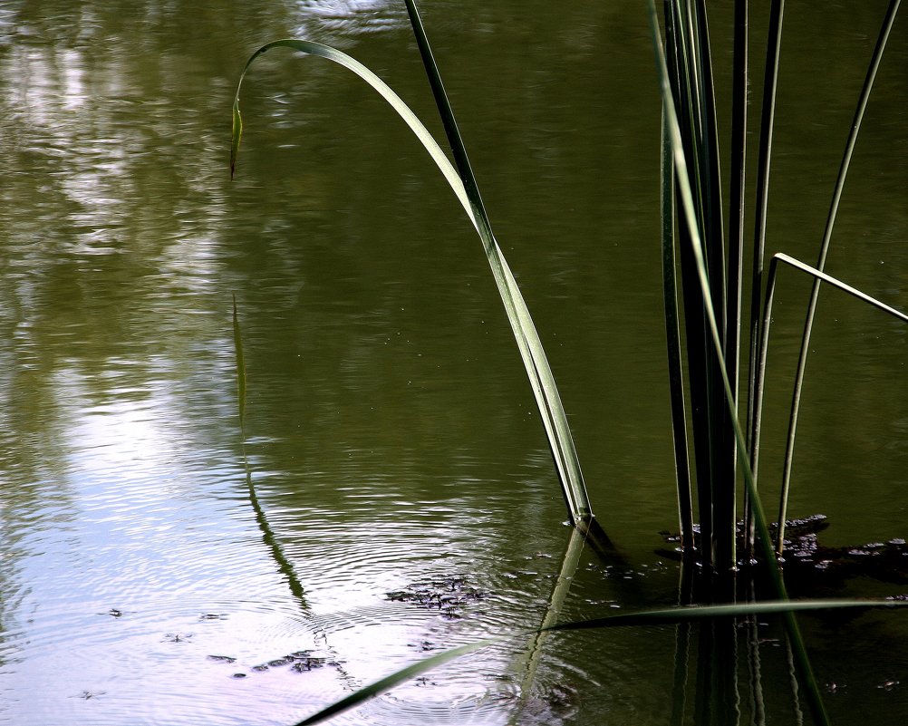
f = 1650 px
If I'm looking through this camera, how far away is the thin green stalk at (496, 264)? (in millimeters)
about 1836 millimeters
